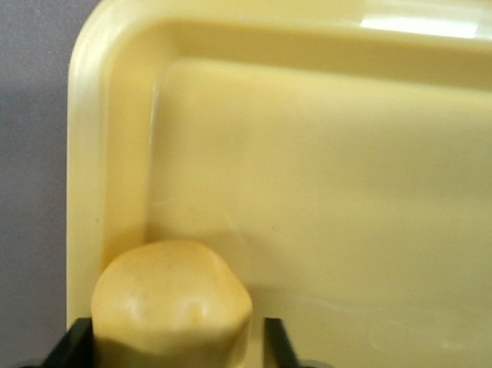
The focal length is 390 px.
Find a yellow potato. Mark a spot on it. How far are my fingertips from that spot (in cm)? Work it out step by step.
Where the fingertips would meet: pixel (179, 352), depth ≈ 16.4 cm
Yellow potato: pixel (170, 297), depth ≈ 13.6 cm
Ahead = object depth - fingertip depth = 13.6 - 16.4 = -2.8 cm
Right of the fingertips ≈ -0.1 cm
Down from the fingertips ≈ -3.0 cm
Straight-line distance = √(ahead² + right² + down²) = √((-2.8)² + (-0.1)² + (-3.0)²) = 4.1 cm
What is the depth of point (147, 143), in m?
0.171
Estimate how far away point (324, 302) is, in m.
0.181
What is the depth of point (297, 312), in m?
0.184
